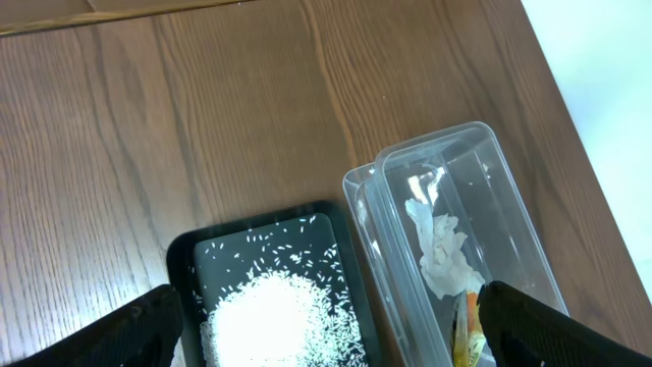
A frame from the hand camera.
[request] Measure the sideways offset of the black tray at column 184, row 261 from the jaws.
[reply] Roughly 157 millimetres to the left.
[request] Would moving the gripper 94 millimetres in its pointing direction leave it still before the black tray at column 184, row 261? Write 1 for yes and 0 for no.
[reply] 1
